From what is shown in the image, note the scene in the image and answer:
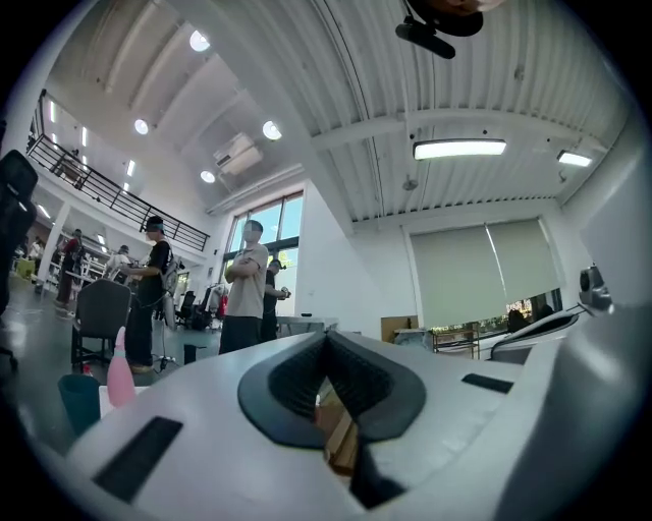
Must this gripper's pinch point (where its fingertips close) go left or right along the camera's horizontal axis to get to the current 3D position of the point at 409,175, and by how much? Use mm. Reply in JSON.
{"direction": "right", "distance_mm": 1081}

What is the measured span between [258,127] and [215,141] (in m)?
1.890

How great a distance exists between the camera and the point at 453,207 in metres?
2.425

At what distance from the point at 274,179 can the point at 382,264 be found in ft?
14.167

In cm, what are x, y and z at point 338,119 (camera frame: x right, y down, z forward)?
(16.2, -147.1, 130.6)

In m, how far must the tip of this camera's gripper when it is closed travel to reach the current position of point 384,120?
1.903

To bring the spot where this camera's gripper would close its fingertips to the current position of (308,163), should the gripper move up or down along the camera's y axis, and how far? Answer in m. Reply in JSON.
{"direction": "up", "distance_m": 1.145}

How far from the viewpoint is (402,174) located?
6.274 feet

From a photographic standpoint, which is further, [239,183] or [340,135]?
[239,183]

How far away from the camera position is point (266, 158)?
472.1 cm

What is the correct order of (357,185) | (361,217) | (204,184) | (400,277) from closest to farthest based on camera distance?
1. (357,185)
2. (400,277)
3. (361,217)
4. (204,184)

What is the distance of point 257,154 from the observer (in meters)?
4.122

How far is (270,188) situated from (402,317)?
17.950ft

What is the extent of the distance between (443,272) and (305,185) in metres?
4.217

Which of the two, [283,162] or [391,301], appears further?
[283,162]

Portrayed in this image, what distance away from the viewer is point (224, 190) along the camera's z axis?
5.862 m

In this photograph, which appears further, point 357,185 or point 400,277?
point 400,277

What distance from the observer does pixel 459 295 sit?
212.3cm

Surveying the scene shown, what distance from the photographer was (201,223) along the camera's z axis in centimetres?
546.9

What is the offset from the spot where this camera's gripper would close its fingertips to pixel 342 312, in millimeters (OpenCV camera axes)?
(350, 990, 2631)

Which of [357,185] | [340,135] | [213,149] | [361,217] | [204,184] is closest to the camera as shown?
[340,135]

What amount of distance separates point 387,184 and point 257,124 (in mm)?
4462

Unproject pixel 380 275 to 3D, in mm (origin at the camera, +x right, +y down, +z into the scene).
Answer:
(1042, 336, 2698)

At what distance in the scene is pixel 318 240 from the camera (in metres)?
3.503

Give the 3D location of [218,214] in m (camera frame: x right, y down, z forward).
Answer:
(-4.755, -1.945, 6.032)

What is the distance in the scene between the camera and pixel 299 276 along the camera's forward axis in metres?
3.393

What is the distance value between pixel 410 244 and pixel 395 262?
17.23 inches
